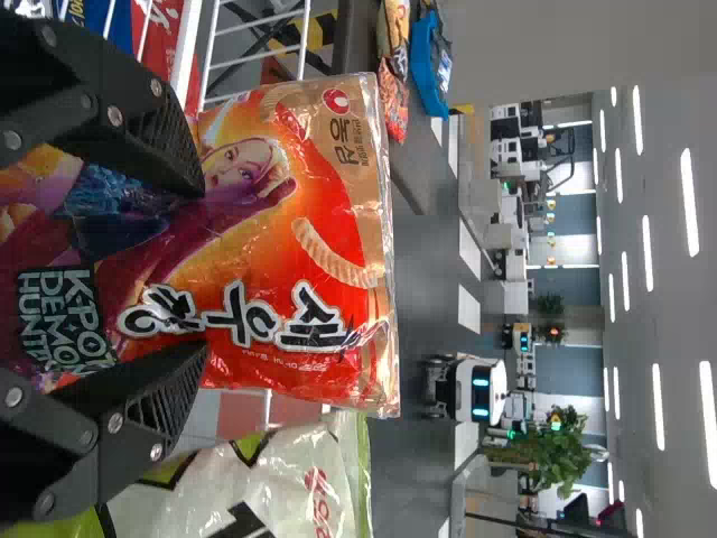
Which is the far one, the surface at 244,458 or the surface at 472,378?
surface at 472,378
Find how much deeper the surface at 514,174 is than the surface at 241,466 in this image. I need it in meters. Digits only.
7.08
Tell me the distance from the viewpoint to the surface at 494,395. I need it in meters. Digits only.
3.83
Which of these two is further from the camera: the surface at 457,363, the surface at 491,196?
surface at 491,196
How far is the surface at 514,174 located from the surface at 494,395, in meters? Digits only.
4.54
